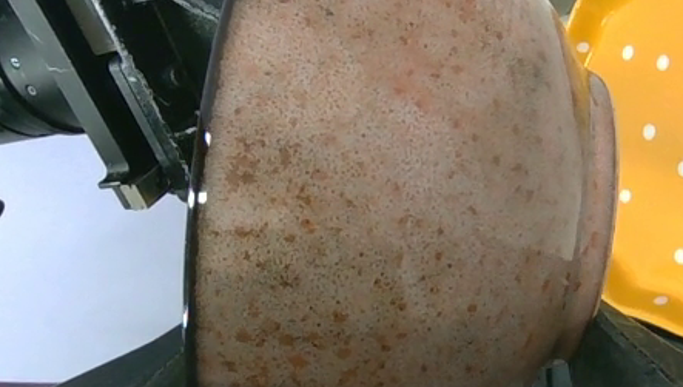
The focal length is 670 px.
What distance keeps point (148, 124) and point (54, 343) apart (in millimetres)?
624

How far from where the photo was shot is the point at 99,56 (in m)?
0.21

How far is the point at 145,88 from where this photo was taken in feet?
0.65

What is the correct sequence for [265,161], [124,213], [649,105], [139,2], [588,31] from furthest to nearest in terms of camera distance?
[124,213], [588,31], [649,105], [139,2], [265,161]

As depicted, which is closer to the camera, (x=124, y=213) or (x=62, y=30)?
(x=62, y=30)

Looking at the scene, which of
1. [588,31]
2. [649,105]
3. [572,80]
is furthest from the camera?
[588,31]

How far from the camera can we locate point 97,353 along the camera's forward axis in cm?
77.0

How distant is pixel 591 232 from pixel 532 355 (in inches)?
0.94

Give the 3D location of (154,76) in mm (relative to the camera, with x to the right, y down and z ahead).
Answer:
(-52, -33, 200)

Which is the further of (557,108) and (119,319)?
(119,319)

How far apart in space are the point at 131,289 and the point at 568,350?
28.27 inches

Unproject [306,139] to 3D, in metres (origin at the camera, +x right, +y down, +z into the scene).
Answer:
(-0.005, -0.008, 0.096)

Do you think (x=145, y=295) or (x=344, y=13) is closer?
(x=344, y=13)

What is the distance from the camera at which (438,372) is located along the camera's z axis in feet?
0.34

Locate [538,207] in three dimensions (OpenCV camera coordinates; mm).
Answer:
(32, 2, 105)

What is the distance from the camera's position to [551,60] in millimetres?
112

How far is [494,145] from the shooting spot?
10.2 centimetres

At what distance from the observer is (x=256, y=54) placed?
0.10 meters

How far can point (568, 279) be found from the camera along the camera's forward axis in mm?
111

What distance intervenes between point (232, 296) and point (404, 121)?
0.04 metres

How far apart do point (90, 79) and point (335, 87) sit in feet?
0.43

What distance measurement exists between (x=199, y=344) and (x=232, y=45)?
43 mm

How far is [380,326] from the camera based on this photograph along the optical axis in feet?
0.32
